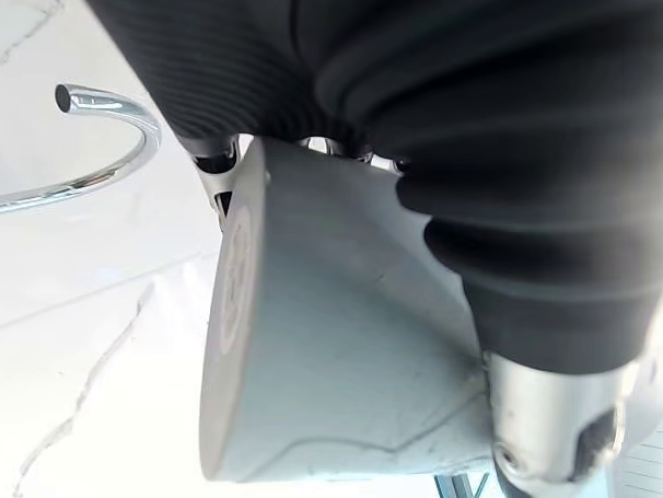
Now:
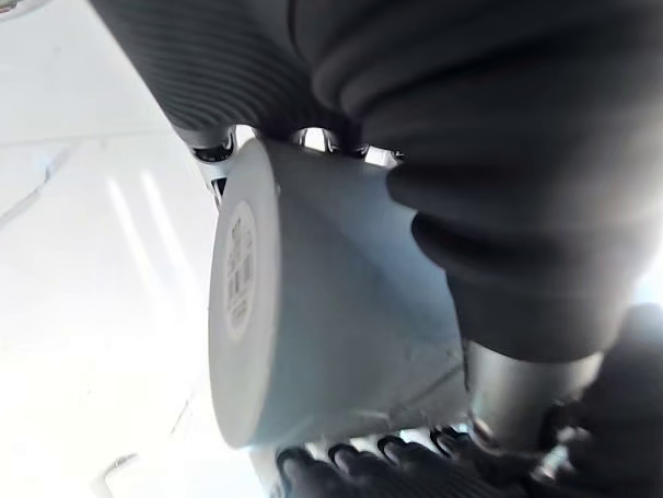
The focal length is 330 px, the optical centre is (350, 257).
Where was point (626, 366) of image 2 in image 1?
out of view
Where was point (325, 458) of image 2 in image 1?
out of view
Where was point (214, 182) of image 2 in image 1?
on the gripper
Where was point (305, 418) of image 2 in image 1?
moved
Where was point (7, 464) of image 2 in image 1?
out of view
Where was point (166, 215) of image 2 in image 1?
hidden
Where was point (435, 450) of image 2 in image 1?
out of view
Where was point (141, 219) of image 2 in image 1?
hidden
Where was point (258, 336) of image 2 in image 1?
moved
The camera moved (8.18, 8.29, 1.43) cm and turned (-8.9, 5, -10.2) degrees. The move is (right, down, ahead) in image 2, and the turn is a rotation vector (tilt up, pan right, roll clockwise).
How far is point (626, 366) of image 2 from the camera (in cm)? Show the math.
Match in image 1: out of view, so can't triangulate
Depth by eye: about 6.7 cm
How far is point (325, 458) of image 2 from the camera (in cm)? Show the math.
Match in image 1: out of view, so can't triangulate
Depth by eye: about 8.3 cm
